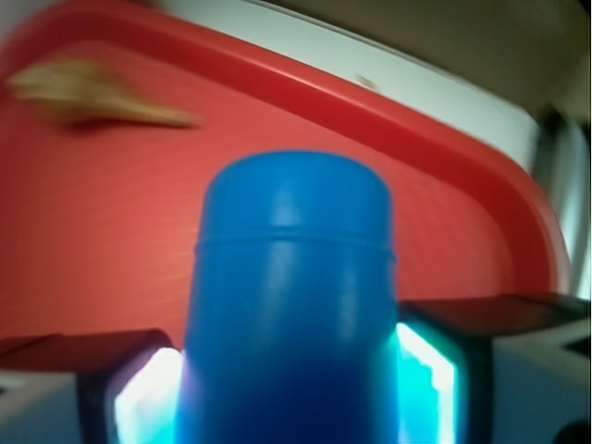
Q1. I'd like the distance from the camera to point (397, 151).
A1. I'd say 14.1cm.

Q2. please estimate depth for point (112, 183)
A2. 14.1cm.

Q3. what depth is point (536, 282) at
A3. It's roughly 12.3cm from the lens.

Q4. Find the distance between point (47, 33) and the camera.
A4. Estimated at 14.9cm.

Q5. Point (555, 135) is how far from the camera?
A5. Its depth is about 14.9cm.

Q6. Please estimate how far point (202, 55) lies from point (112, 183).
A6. About 7.5cm.

